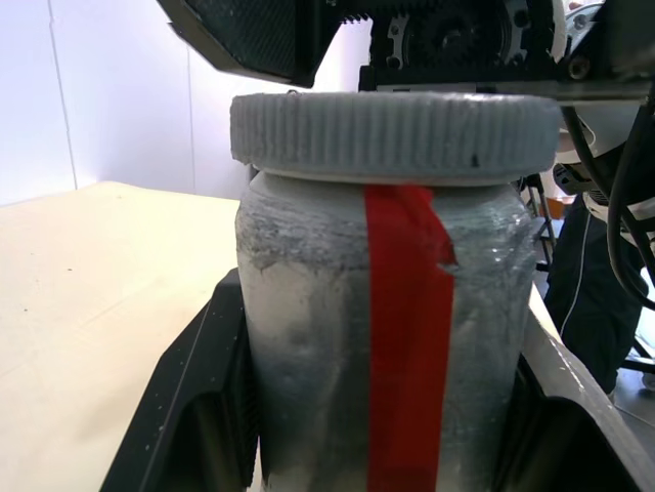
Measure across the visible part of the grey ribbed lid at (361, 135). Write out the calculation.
True size ~ 5.0 cm
Edge pixels: (231, 133), (557, 140)
Size in pixels = sqrt((557 - 231)**2 + (140 - 133)**2) = 326 px
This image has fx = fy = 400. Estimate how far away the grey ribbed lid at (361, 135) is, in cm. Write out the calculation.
Distance = focal length * true size / size in pixels = 400 * 5.0 / 326 = 6.1 cm
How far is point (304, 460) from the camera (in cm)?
6.5
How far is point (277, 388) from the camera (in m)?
0.064
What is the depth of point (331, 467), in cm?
6.4
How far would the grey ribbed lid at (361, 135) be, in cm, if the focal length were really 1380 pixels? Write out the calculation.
Distance = focal length * true size / size in pixels = 1380 * 5.0 / 326 = 21.2 cm
